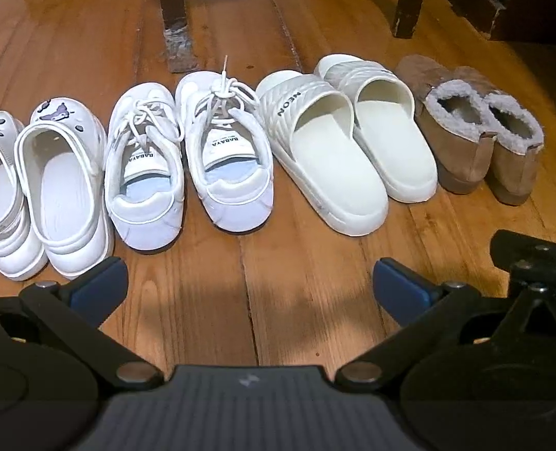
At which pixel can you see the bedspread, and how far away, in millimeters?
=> Not found.
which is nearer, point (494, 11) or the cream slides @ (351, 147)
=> cream slides @ (351, 147)
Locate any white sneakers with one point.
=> (230, 175)
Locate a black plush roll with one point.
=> Not in view.
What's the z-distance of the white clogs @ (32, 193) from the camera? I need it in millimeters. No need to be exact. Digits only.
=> 362
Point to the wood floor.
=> (243, 265)
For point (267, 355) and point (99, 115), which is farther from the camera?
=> point (99, 115)
